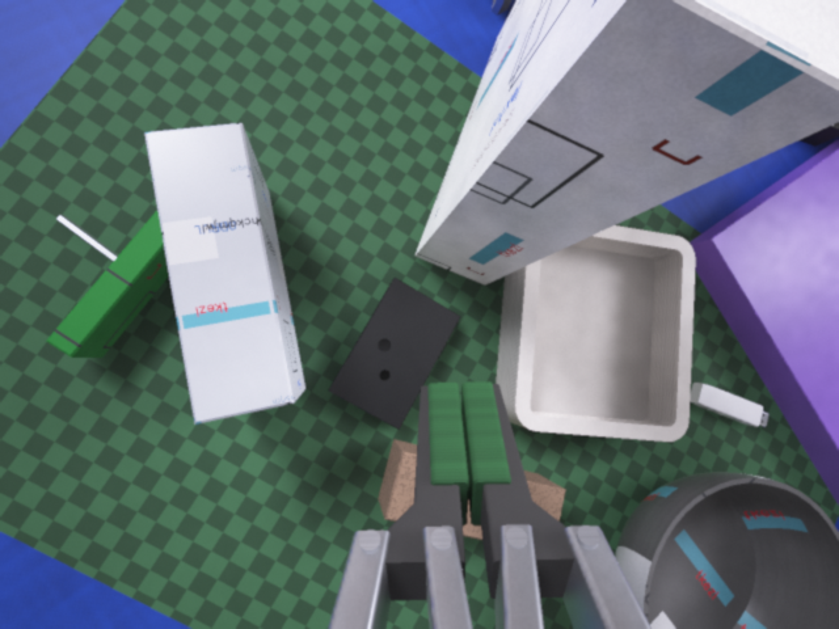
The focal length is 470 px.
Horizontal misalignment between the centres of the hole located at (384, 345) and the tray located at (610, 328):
105 mm
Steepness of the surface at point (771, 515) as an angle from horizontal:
67 degrees
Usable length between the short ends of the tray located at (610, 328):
86 mm
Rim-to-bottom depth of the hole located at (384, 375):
5 mm
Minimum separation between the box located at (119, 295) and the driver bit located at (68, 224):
5 mm
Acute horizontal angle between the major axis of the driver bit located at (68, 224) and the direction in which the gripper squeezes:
39 degrees
